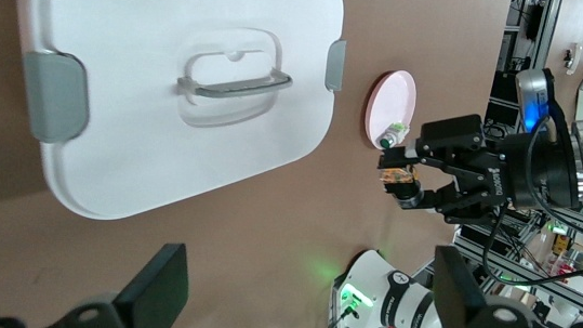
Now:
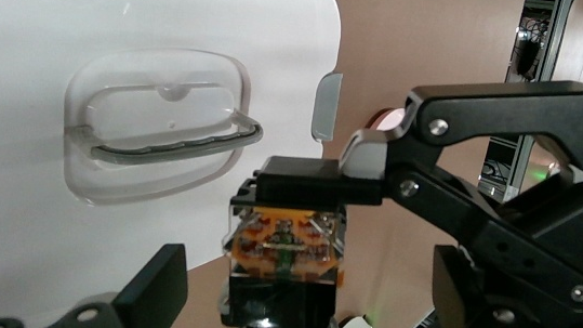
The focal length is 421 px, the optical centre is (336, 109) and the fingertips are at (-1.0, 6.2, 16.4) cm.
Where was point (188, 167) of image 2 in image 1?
[245, 105]
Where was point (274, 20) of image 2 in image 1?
[295, 5]
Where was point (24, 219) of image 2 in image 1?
[159, 134]
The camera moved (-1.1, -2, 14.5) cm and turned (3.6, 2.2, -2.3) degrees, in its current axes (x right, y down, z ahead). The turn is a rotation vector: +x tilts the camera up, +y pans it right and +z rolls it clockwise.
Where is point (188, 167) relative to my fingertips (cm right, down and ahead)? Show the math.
In image 1: (245, 105)
Lens distortion: small
Corrected for the turn = (245, 105) rotated by (-3.6, -2.2, 2.3) degrees = (228, 128)
Disparity in x = 228 − 188 = 40 px
Pixels from centre = 228 − 336 = -108 px
Depth = (focal length × move right − pixels from centre × move ahead) ÷ disparity = (421 × (-1.1) − (-108) × 14.5) ÷ 40 = (-463.1 − (-1566)) ÷ 40 = 1102.9 ÷ 40 = 27.6 cm
Right of the camera = (x − centre x) × depth ÷ focal length = (188 − 336) × 27.6 ÷ 421 = -9.7 cm
Down from the camera = (y − centre y) × depth ÷ focal length = (167 − 109) × 27.6 ÷ 421 = 3.8 cm
From the fingertips = (right, down, depth) − fingertips = (-9.7, 3.8, 27.6) − (-1.0, 6.2, 16.4) = (-8.7, -2.4, 11.2) cm
Between the fingers? no
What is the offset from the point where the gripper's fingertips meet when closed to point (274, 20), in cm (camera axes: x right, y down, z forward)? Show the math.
In image 1: (295, 5)
Lens distortion: small
Corrected for the turn = (295, 5) rotated by (-3.6, -2.2, 2.3) degrees = (283, 30)
Disparity in y = 30 − 20 = 10 px
Pixels from centre = 30 − 109 = -79 px
Depth = (focal length × move down − pixels from centre × move ahead) ÷ disparity = (421 × (-2) − (-79) × 14.5) ÷ 10 = (-842 − (-1145.5)) ÷ 10 = 303.5 ÷ 10 = 30.4 cm
Right of the camera = (x − centre x) × depth ÷ focal length = (274 − 336) × 30.4 ÷ 421 = -4.5 cm
Down from the camera = (y − centre y) × depth ÷ focal length = (20 − 109) × 30.4 ÷ 421 = -6.4 cm
From the fingertips = (right, down, depth) − fingertips = (-4.5, -6.4, 30.4) − (-1.0, 6.2, 16.4) = (-3.5, -12.6, 14.0) cm
Between the fingers? no
